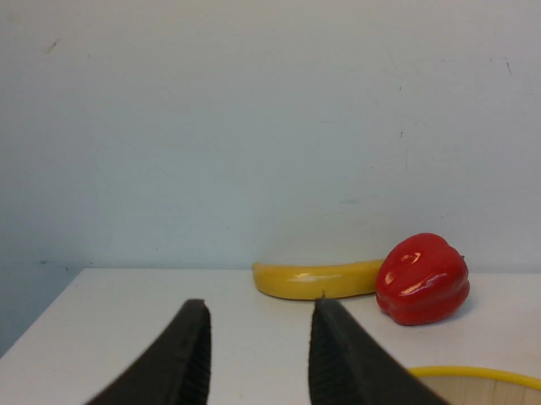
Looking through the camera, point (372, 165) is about 56.4 centimeters away.
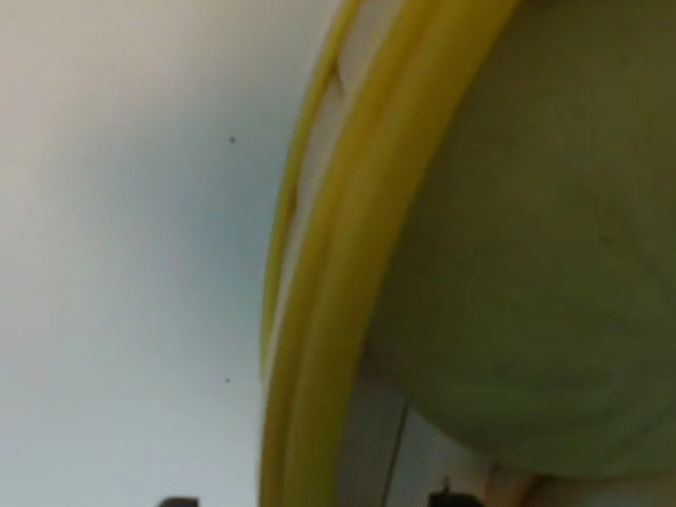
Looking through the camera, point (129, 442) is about 15.9 centimeters away.
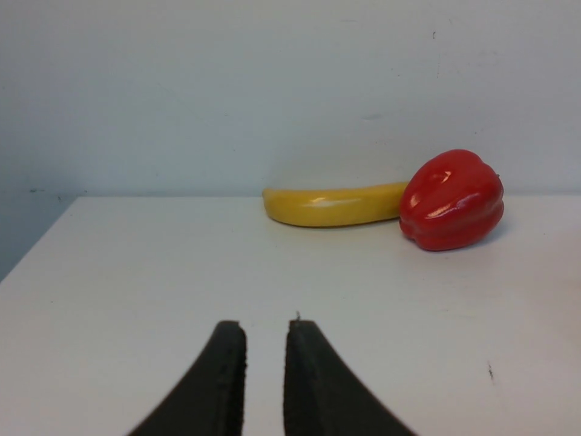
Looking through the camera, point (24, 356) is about 38.6 centimeters away.
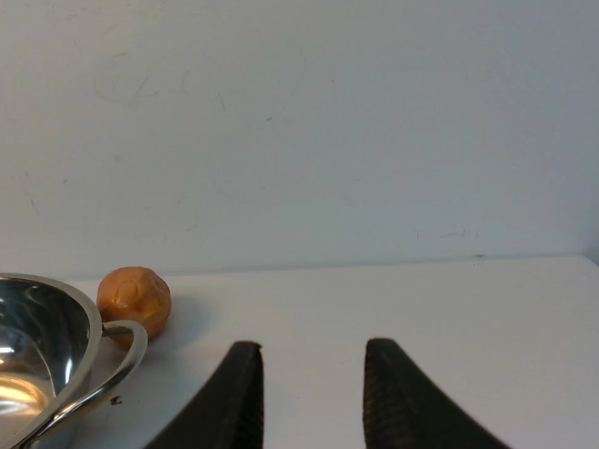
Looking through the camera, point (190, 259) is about 62.2 centimeters away.
